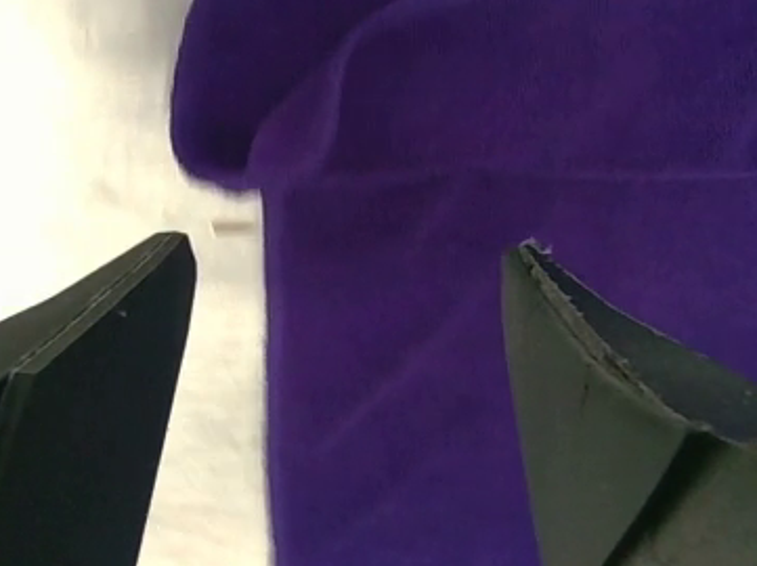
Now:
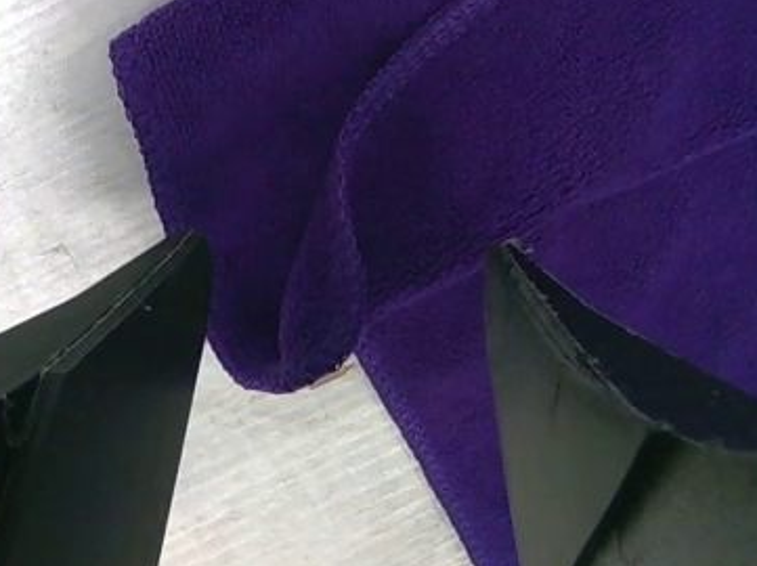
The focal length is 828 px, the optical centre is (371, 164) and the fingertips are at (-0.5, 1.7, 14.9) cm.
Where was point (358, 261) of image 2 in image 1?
[332, 132]
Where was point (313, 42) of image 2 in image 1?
out of view
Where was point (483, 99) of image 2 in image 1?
[459, 55]
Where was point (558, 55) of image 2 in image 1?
[524, 50]
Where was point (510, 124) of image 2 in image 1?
[471, 82]
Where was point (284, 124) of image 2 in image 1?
[312, 3]
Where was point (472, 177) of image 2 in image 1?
[428, 107]
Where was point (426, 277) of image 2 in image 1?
[366, 169]
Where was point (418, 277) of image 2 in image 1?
[361, 166]
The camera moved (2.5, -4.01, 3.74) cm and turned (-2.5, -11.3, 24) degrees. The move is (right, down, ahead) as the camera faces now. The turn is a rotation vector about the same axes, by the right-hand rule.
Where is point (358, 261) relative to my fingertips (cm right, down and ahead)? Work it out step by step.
Same point in image 1: (332, 132)
Lens distortion: small
With the camera's turn undone = (332, 132) rotated by (2.5, 11.3, -24) degrees = (474, 81)
Shift in y = 81 - 261 = -180 px
Pixels from centre = 81 - 164 = -83 px
Depth = (focal length * move down - pixels from centre * move ahead) / shift = (828 * (-4.01) - (-83) * 3.74) / (-180) = (-3320.28 - (-310.42)) / (-180) = -3009.86 / (-180) = 16.7 cm
Right of the camera = (x - centre x) * depth / focal length = (358 - 371) * 16.7 / 828 = -0.3 cm
Down from the camera = (y - centre y) * depth / focal length = (261 - 164) * 16.7 / 828 = 2.0 cm
From the fingertips = (right, down, depth) - fingertips = (-0.3, 2.0, 16.7) - (-0.5, 1.7, 14.9) = (0.2, 0.3, 1.8) cm
Is that point where the fingertips would close? maybe
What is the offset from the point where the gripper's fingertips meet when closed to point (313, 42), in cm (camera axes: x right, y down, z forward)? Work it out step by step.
Same point in image 1: out of view, so can't triangulate
Depth: about 16.3 cm
Right of the camera = (x - centre x) * depth / focal length = (313 - 371) * 16.3 / 828 = -1.1 cm
Down from the camera = (y - centre y) * depth / focal length = (42 - 164) * 16.3 / 828 = -2.4 cm
From the fingertips = (right, down, depth) - fingertips = (-1.1, -2.4, 16.3) - (-0.5, 1.7, 14.9) = (-0.6, -4.1, 1.4) cm
Is that point where the fingertips would close? no
